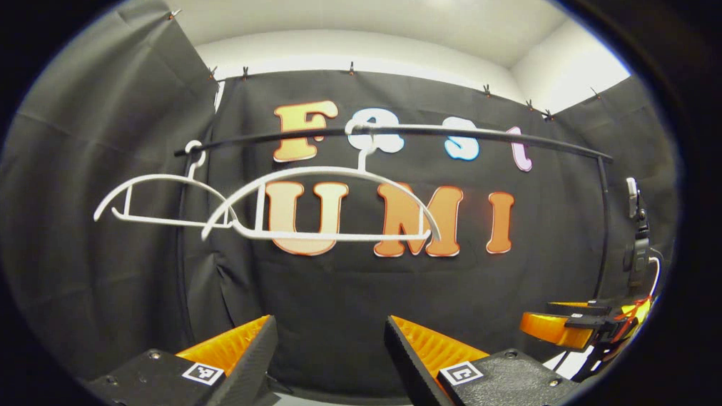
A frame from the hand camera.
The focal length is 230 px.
point (x=227, y=87) depth (from camera) (mm) = 965
measured distance point (x=412, y=113) to point (x=227, y=87) (mm) = 1009
point (x=236, y=60) distance to camera (mm) = 995
estimated 3D distance, point (x=292, y=291) to point (x=175, y=135) (mm) = 855
point (x=292, y=291) distance to camera (mm) = 820
farther of point (x=175, y=135) and point (x=479, y=302) = point (x=479, y=302)
measured depth of point (x=412, y=113) (mm) = 989
